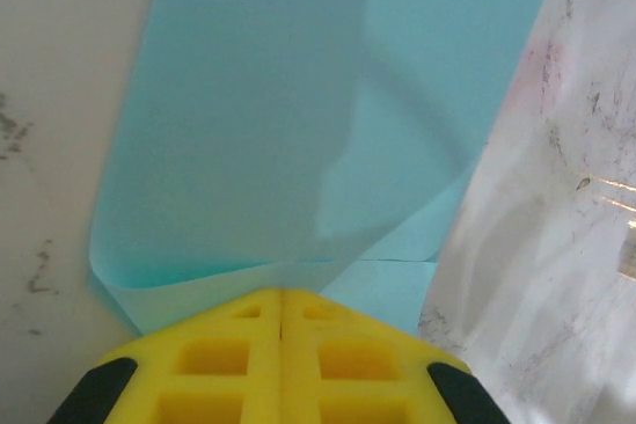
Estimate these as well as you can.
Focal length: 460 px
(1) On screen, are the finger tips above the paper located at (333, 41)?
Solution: No.
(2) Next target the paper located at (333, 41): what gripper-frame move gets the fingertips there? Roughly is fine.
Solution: 1 cm right, 5 cm up, 1 cm forward.
